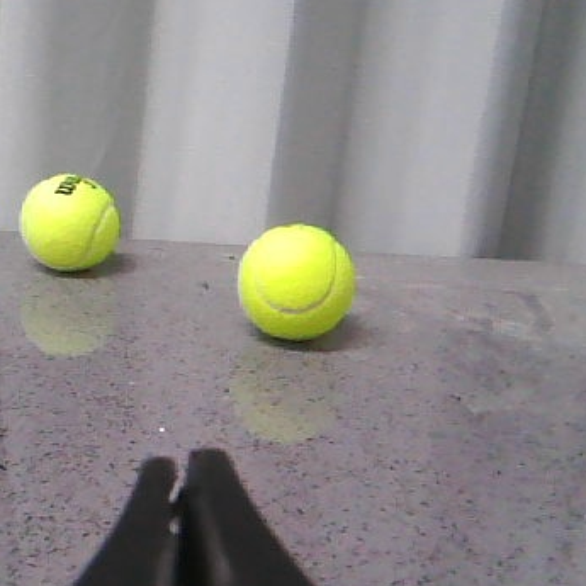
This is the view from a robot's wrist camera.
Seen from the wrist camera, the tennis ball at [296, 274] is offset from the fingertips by 57 mm right.
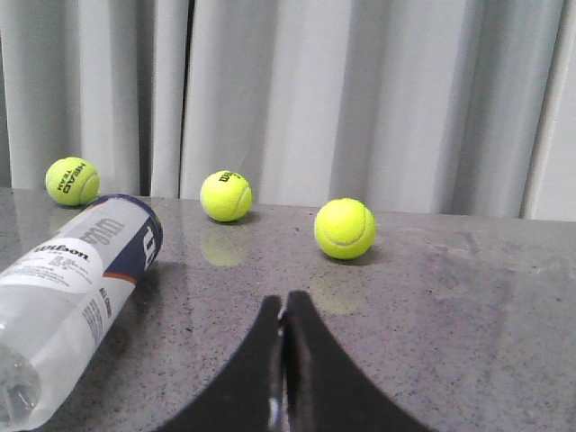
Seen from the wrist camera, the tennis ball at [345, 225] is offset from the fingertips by 58 mm right.
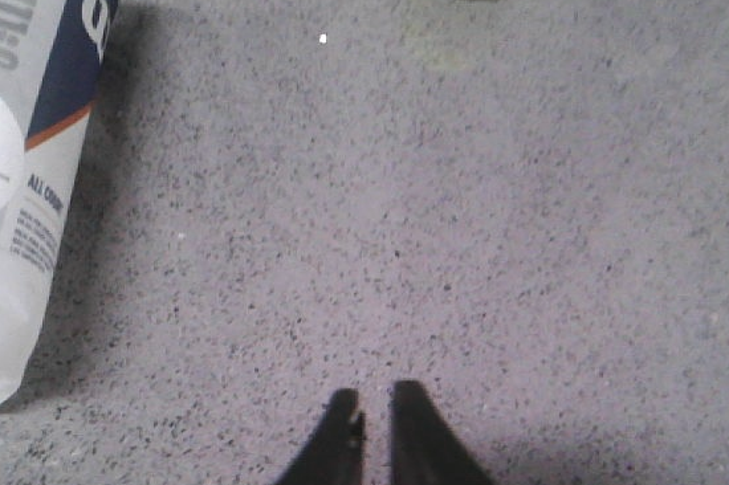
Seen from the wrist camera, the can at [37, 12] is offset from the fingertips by 141 mm left.
